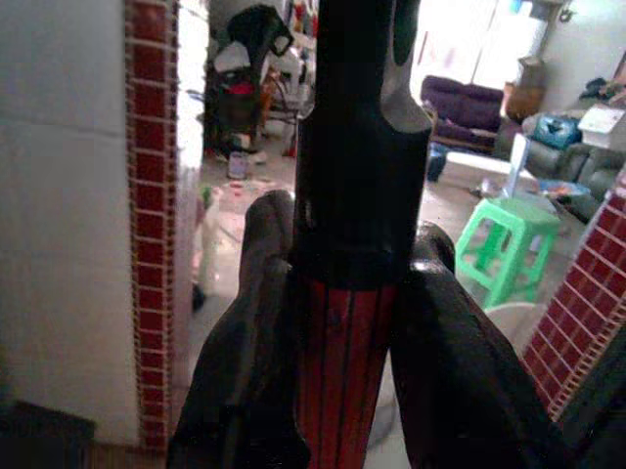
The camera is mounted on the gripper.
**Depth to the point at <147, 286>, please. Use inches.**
26.8 in

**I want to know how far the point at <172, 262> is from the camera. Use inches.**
26.0 in

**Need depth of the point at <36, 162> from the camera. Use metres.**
0.586 m

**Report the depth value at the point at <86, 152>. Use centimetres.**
57.5 cm

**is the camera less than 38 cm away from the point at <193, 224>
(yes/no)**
No

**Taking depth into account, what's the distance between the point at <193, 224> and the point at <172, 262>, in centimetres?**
14.8 cm

